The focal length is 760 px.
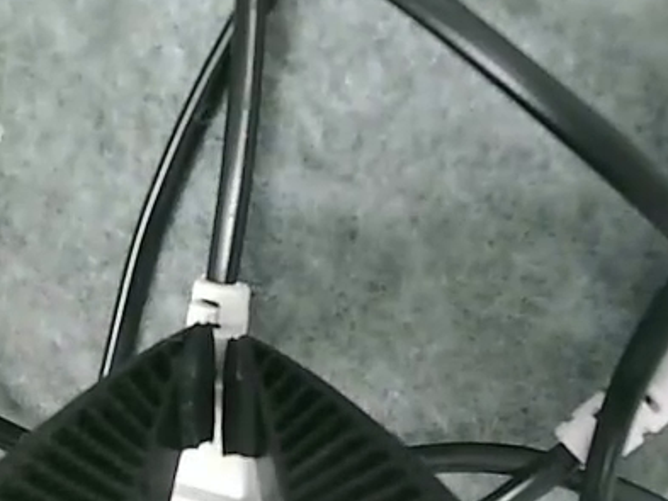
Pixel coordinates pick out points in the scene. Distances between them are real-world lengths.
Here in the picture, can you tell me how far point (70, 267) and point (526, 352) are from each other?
79mm

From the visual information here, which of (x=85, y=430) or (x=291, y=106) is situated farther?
(x=291, y=106)

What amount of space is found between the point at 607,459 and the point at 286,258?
0.193ft

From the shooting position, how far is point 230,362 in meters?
0.119

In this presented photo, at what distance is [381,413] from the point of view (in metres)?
0.138

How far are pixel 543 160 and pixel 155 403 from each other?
7.1 centimetres

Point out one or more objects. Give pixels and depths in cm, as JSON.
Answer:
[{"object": "plug", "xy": [215, 484], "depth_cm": 12.5}]

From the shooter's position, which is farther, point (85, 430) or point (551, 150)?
point (551, 150)

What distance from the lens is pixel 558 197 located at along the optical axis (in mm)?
128

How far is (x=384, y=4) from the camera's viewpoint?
11.7 centimetres

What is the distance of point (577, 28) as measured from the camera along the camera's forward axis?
120 millimetres

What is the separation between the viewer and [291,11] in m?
0.116

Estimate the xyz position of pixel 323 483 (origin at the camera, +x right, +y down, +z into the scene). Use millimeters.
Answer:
(-1, 29, 96)

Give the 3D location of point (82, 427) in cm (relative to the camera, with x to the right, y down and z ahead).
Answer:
(-3.2, 2.3, 9.7)

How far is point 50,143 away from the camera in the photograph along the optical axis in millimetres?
120

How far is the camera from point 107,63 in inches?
4.60
